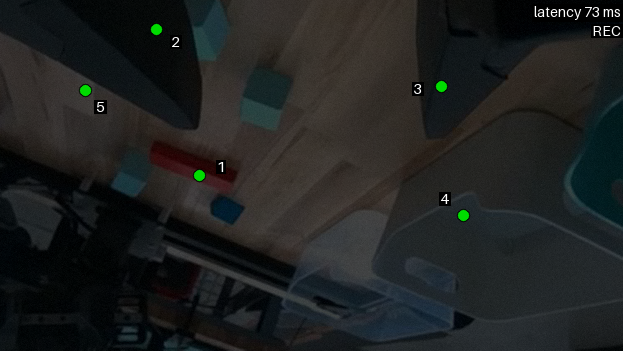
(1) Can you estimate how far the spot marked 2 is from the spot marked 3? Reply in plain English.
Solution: Estimated: 4.4 cm.
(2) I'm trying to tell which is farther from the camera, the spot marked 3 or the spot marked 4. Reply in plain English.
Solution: It would be the spot marked 4.
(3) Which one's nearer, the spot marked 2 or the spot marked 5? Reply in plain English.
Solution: Closer: the spot marked 2
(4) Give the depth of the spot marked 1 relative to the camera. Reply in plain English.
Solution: Estimated at 55.2 cm.
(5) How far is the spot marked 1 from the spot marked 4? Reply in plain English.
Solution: Approximately 26.3 cm.
